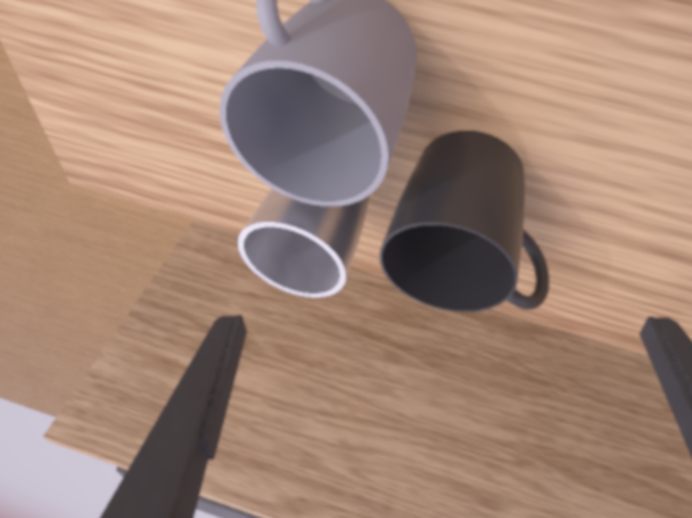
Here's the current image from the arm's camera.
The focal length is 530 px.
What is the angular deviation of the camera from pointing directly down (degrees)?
55°.
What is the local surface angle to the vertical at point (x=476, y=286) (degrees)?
1°.
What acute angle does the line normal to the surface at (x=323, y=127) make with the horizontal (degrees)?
5°.
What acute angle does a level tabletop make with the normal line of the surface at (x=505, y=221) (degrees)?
1°.
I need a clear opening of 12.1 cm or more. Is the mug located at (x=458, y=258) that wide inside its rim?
No.
